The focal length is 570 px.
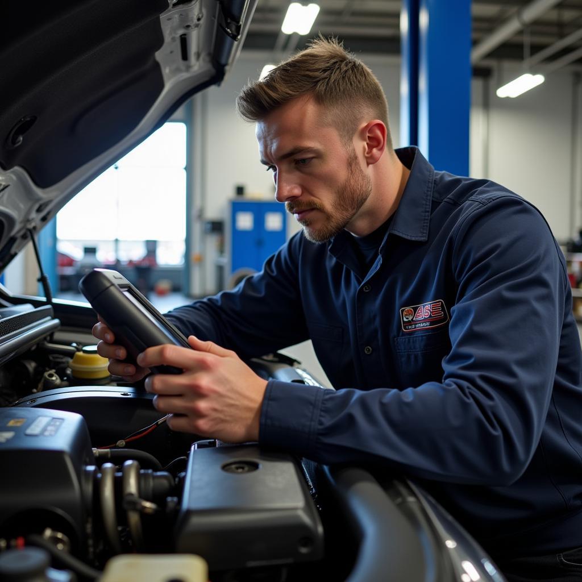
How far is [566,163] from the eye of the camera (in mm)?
9484

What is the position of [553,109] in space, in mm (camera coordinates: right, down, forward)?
(4395, -3036, 9461)

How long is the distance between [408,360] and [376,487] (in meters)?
0.41

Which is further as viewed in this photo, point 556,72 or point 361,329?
point 556,72

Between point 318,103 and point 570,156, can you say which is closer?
point 318,103

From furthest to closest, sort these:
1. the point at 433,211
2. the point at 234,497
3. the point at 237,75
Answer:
the point at 237,75 > the point at 433,211 > the point at 234,497

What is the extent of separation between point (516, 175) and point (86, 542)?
32.6 feet

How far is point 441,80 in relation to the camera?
10.3 ft

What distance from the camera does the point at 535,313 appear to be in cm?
81

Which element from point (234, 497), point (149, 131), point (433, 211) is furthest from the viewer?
point (149, 131)

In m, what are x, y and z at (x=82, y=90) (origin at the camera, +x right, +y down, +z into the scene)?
(-0.41, -0.40, 1.12)

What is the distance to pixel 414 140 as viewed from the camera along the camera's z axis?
11.5 ft

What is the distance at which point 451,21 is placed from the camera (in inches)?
124

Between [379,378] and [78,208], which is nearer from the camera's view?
[379,378]

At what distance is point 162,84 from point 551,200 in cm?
950

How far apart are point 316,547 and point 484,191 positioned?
73cm

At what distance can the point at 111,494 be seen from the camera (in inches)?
24.9

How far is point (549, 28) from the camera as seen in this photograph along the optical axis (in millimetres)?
8148

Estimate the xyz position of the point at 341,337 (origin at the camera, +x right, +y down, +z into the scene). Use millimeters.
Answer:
(113, 104, 1259)

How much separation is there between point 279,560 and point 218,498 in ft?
0.29

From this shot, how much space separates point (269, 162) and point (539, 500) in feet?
2.62

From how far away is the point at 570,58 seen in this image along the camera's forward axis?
8344 millimetres

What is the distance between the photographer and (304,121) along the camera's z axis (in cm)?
111
